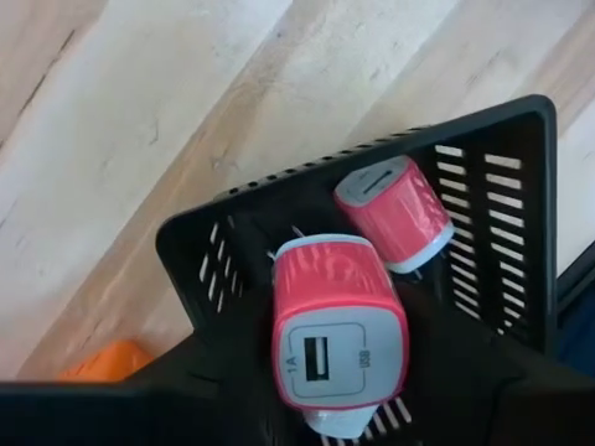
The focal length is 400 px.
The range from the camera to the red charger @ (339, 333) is 8.1 cm.
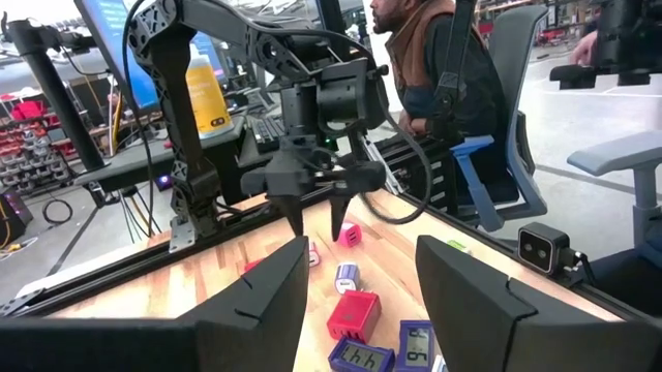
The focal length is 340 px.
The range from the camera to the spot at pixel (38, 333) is 3.5 cm.
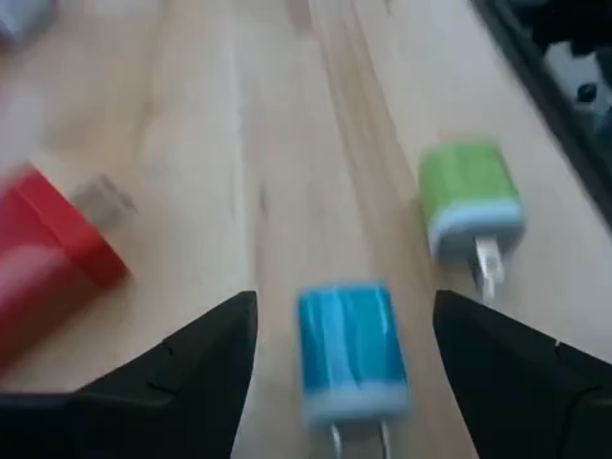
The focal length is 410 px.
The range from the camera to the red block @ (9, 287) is 11.8 cm.
